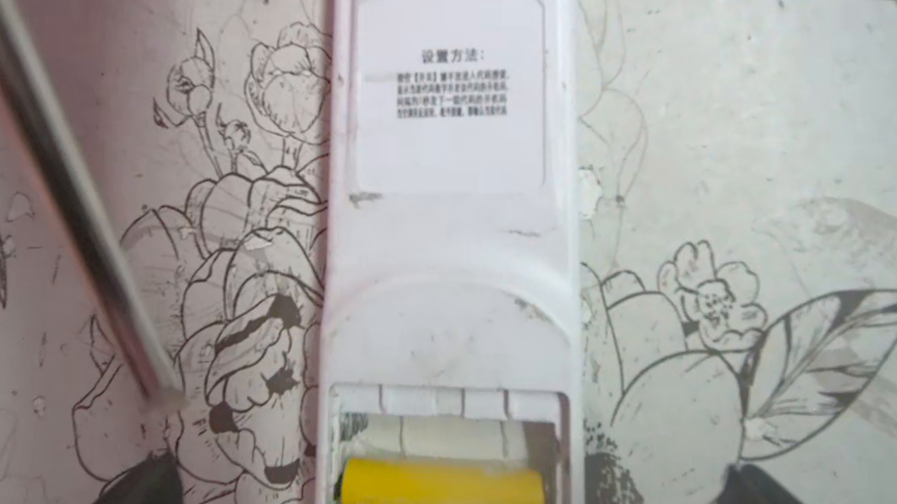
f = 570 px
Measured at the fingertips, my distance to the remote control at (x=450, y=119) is 7.0 centimetres.
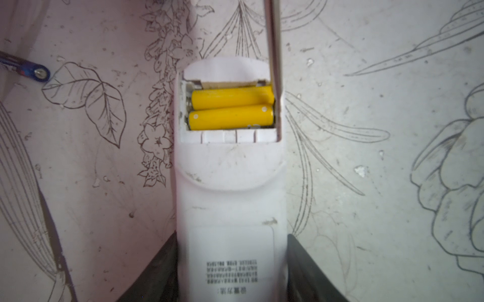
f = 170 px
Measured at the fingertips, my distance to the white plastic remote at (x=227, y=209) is 2.7 centimetres.
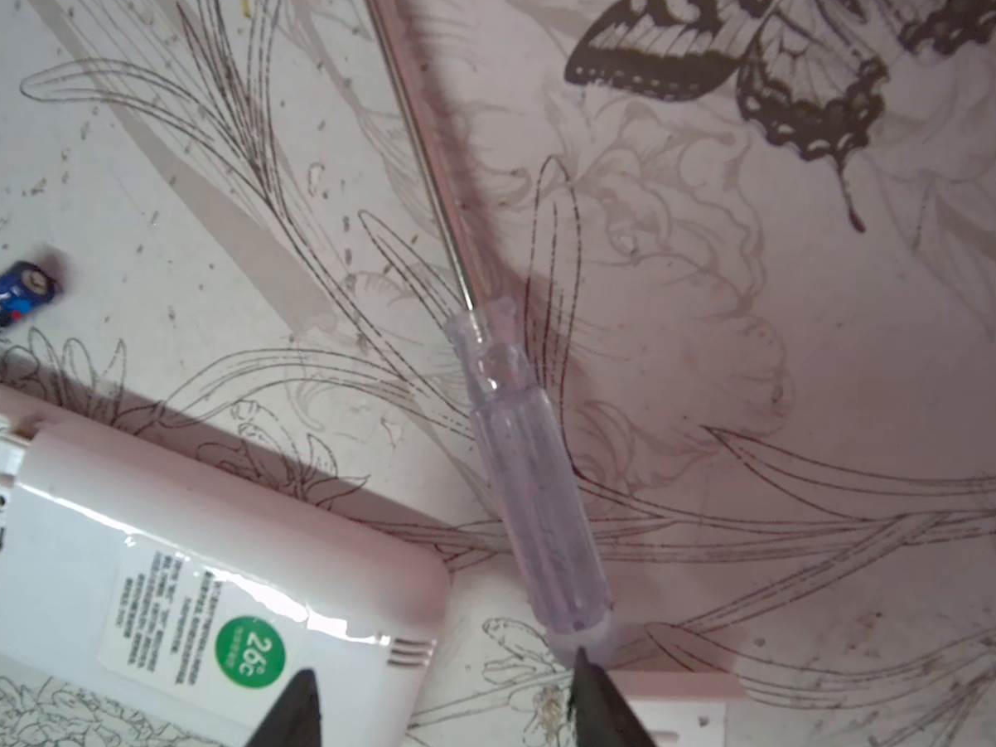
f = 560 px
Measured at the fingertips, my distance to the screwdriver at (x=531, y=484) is 4.8 centimetres.
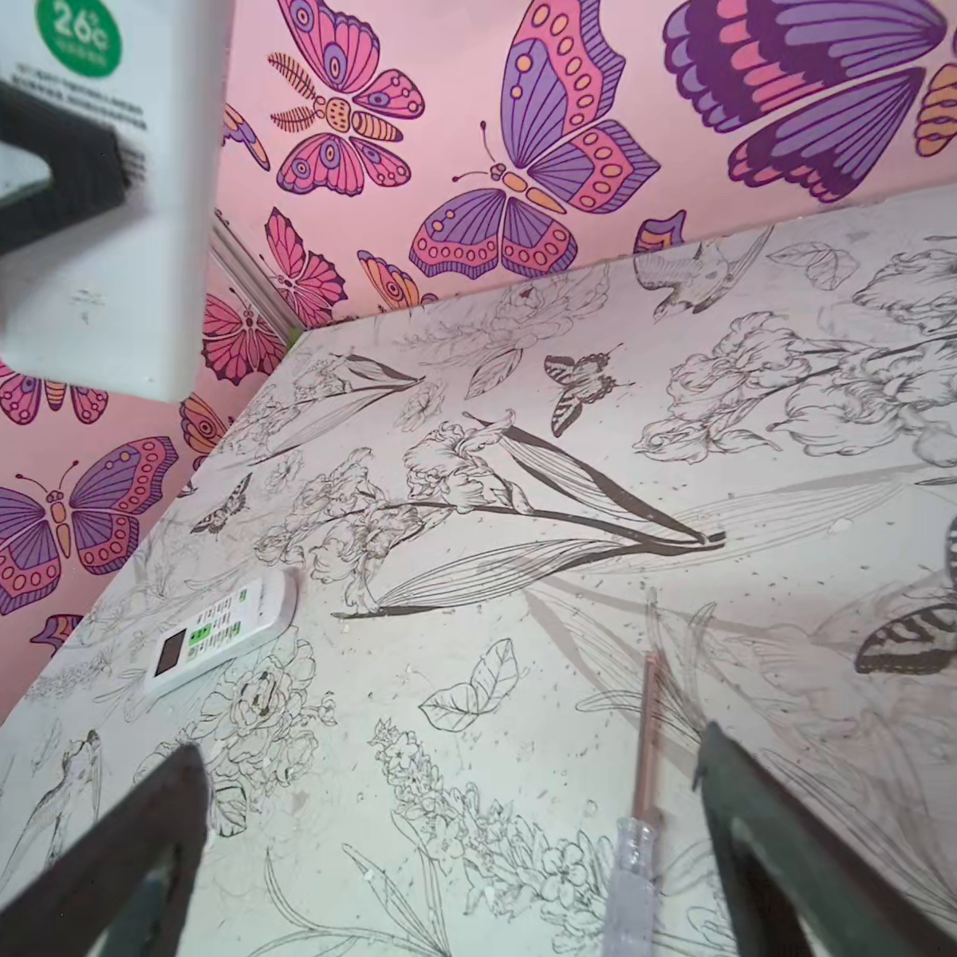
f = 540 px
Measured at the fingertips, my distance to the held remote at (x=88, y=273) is 14.4 centimetres.
